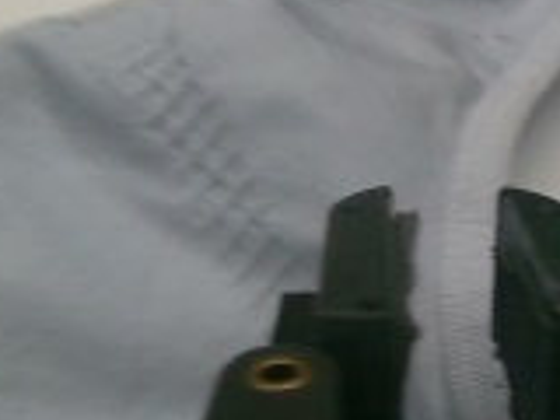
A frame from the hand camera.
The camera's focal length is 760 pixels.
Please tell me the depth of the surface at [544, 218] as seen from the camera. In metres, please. Its depth is about 0.094 m.
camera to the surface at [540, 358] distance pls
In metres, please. Roughly 0.076 m from the viewpoint.
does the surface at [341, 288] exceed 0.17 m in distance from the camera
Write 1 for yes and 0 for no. 0
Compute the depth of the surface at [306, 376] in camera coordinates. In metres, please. It's about 0.071 m away.
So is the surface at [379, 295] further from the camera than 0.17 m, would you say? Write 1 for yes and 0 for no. 0
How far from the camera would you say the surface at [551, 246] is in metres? Close to 0.087 m.
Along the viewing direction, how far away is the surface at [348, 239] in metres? Roughly 0.089 m.
